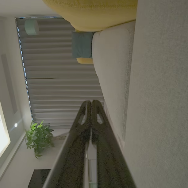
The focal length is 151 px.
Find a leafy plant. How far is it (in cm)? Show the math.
Position in the image: (39, 137)
Edge pixels: (26, 140), (51, 138)
Size in pixels = √((51 − 26)² + (140 − 138)²) = 25 px
Actual size ≈ 59.8 cm
Depth = focal length × actual size / size in pixels = 151 × 59.8 / 25 = 361.2 cm
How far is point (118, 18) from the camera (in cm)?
57.9
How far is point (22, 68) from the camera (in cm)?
374.0
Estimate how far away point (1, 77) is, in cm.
334.9
